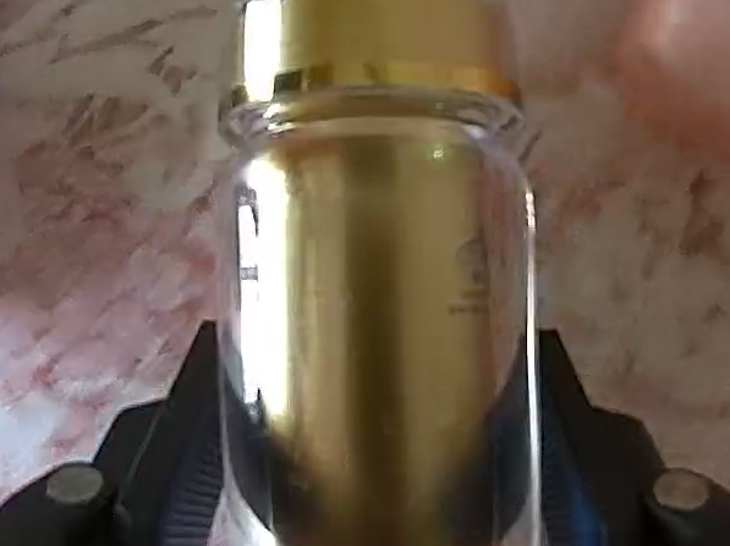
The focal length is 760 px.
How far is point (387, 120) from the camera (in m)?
0.09
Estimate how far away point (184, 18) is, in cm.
12.4
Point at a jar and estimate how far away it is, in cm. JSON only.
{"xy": [379, 340], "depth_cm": 8.7}
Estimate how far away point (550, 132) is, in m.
0.11
